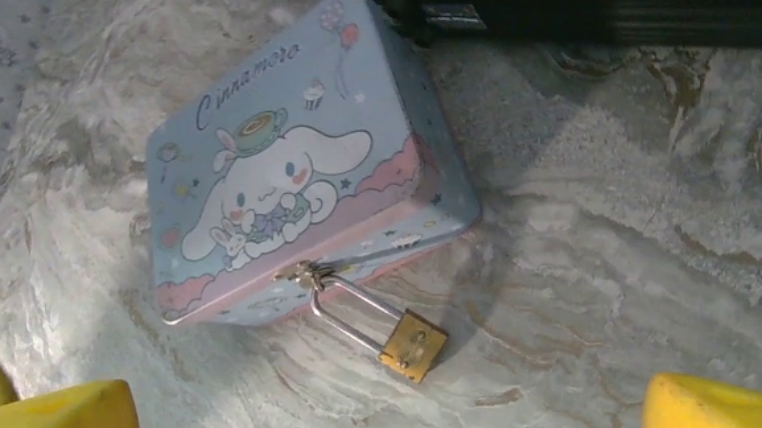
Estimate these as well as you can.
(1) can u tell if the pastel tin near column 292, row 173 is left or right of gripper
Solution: Left.
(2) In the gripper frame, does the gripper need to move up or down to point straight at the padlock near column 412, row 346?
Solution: Down.
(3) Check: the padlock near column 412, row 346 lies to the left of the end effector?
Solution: No.
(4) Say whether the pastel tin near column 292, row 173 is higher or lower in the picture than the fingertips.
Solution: Higher.
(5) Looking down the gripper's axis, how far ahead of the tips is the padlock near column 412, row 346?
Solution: 0.13 meters.
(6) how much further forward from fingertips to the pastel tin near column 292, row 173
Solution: 0.17 meters.
